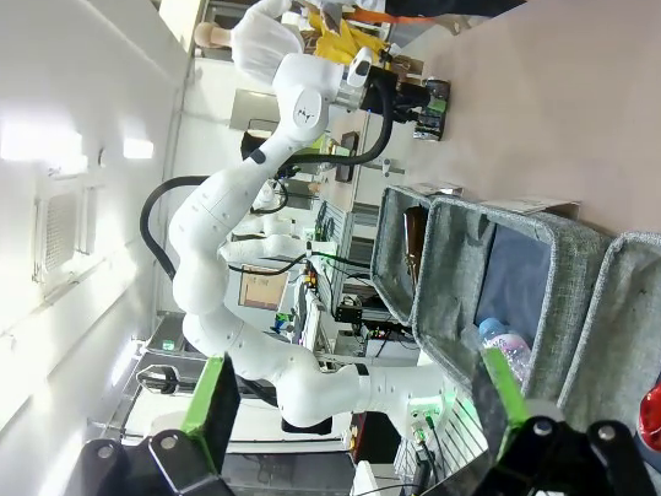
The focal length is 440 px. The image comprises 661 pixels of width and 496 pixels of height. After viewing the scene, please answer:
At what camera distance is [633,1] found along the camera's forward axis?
358mm

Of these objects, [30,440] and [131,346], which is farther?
[131,346]

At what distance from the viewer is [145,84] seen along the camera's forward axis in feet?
13.631

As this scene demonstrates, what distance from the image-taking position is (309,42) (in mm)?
2325

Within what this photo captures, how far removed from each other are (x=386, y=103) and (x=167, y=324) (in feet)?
17.998

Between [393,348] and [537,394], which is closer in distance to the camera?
[537,394]

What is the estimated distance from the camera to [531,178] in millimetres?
559

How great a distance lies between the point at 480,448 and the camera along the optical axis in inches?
32.02

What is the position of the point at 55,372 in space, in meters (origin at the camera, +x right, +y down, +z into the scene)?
(-2.142, 0.967, 2.916)

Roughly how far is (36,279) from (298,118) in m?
2.648

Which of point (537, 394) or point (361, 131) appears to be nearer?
point (537, 394)

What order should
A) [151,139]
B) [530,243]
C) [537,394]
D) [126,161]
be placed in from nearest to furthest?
1. [537,394]
2. [530,243]
3. [126,161]
4. [151,139]

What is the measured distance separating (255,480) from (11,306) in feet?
7.208

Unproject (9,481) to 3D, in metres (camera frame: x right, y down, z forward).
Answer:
(-2.139, 1.543, 2.100)

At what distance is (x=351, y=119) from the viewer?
8.386 feet

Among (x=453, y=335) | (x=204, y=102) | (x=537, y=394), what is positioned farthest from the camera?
(x=204, y=102)

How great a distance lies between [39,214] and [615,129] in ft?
10.090

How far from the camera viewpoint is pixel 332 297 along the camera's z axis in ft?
8.782

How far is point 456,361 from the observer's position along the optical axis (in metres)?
0.581

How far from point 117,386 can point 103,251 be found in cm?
153.3

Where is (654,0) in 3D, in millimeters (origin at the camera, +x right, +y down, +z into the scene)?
(339, -261, 326)

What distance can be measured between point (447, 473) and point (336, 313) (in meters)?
1.830

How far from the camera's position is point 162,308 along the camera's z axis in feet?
18.931
